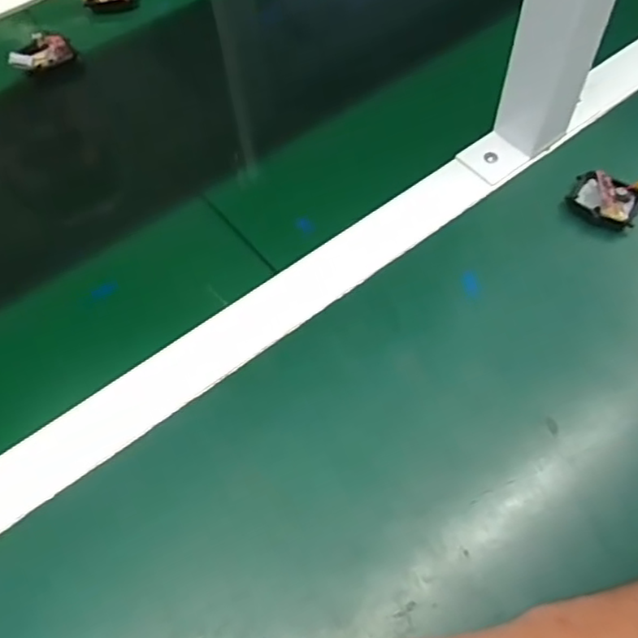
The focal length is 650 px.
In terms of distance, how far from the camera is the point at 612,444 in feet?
1.20

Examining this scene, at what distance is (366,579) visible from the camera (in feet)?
1.11

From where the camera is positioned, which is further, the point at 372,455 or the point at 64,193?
the point at 64,193

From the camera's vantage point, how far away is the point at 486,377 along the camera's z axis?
0.39 metres

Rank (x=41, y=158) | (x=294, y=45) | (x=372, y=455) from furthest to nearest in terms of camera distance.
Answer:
(x=41, y=158)
(x=294, y=45)
(x=372, y=455)

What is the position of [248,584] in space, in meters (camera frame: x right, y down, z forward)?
(-0.037, 0.138, 0.338)

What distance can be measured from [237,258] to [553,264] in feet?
0.70

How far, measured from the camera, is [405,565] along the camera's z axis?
341mm

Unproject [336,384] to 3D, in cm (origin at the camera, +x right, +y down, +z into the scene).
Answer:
(1.1, 4.0, 39.3)

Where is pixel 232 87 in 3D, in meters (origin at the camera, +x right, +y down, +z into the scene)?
(-0.113, -0.305, 0.853)

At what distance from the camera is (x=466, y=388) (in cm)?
39.1

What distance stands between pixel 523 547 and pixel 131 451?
0.737 feet

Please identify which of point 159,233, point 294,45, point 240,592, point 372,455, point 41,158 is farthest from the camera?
point 41,158

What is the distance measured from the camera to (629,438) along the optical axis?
1.201 ft

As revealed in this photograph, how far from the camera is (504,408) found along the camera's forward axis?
1.255 ft

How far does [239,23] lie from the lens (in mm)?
758

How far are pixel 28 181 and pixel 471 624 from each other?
0.97 metres

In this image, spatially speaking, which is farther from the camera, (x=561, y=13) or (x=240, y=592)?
(x=561, y=13)

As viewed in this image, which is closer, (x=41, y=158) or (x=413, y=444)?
(x=413, y=444)

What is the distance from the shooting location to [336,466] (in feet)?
1.21

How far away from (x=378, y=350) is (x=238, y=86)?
1.836ft

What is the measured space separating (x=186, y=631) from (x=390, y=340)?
0.651 ft

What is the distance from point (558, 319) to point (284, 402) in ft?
0.60
